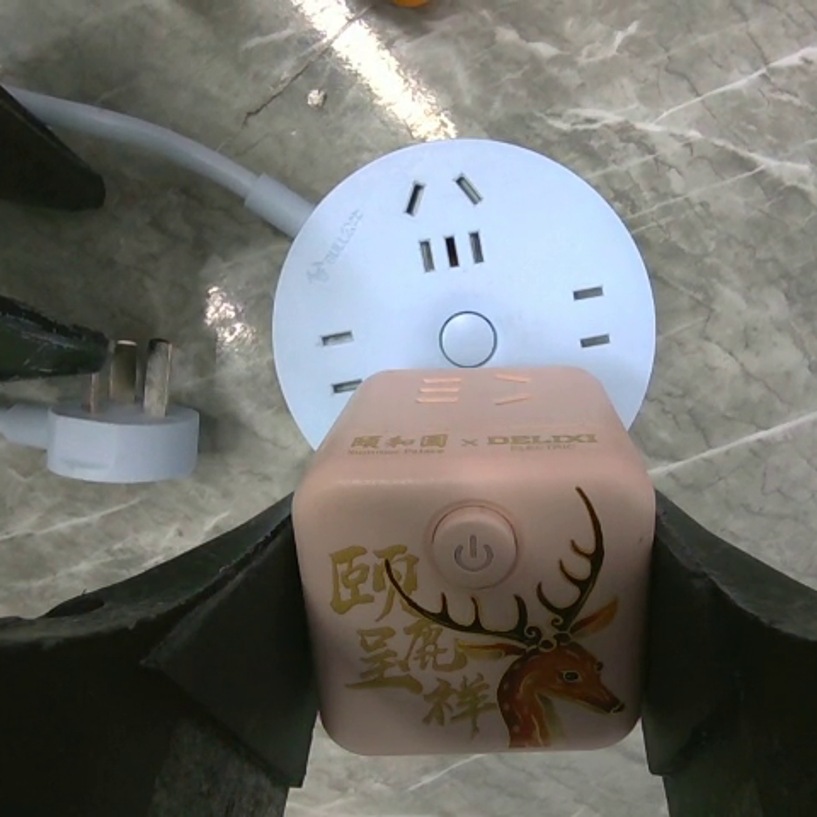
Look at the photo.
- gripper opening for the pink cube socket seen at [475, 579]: 0.054 metres
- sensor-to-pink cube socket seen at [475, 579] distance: 0.103 metres
